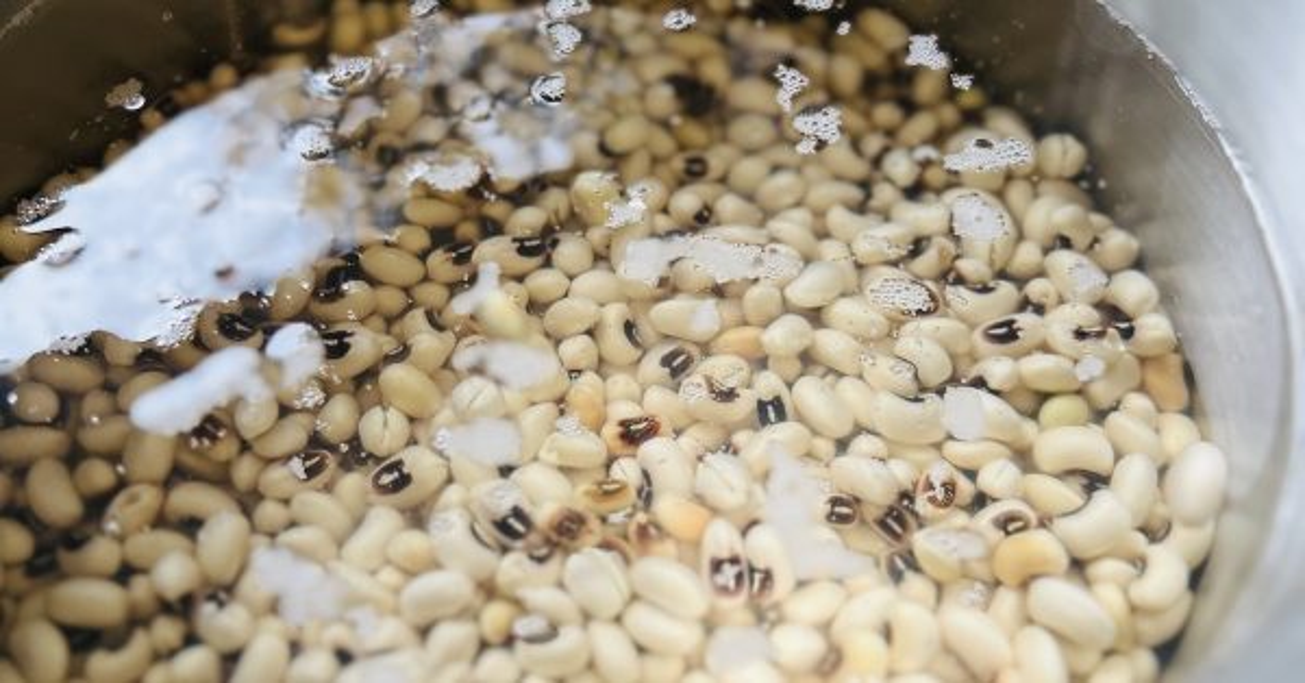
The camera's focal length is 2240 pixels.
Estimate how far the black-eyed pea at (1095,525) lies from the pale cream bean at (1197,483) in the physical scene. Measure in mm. About 16 mm
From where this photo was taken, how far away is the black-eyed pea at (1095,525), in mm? About 283 mm
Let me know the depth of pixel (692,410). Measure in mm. About 299 mm
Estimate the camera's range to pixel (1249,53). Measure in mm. About 294 mm
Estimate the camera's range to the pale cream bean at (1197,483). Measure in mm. About 288 mm
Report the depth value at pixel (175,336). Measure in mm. About 306 mm
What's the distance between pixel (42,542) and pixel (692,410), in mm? About 86 mm
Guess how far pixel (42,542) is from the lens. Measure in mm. About 288 mm
